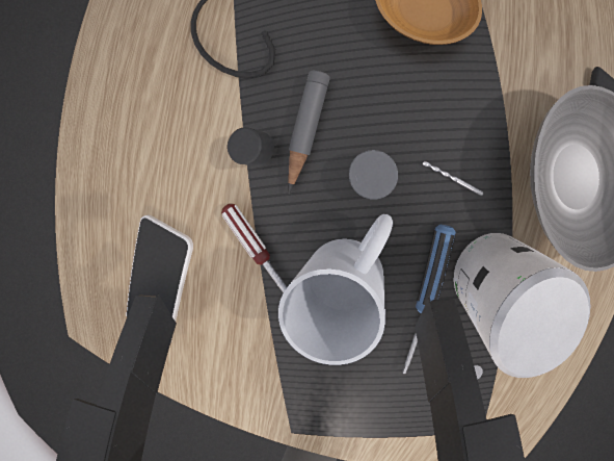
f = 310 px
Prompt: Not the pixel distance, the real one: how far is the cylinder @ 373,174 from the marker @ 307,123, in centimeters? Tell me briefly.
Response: The Euclidean distance from the cylinder @ 373,174 to the marker @ 307,123 measures 6.7 cm.

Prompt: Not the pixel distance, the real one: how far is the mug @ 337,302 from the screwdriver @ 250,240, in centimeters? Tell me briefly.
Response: The Euclidean distance from the mug @ 337,302 to the screwdriver @ 250,240 measures 9.5 cm.

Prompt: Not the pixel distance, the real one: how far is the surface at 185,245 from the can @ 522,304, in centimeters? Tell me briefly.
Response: The Euclidean distance from the surface at 185,245 to the can @ 522,304 measures 28.8 cm.

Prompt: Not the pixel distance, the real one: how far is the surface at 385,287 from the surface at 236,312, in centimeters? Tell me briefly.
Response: The Euclidean distance from the surface at 385,287 to the surface at 236,312 measures 15.2 cm.

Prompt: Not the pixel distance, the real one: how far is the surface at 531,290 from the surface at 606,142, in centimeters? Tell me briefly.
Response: The Euclidean distance from the surface at 531,290 to the surface at 606,142 measures 19.7 cm.

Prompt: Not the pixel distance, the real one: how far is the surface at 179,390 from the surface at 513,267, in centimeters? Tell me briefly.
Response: The Euclidean distance from the surface at 179,390 to the surface at 513,267 measures 40.6 cm.

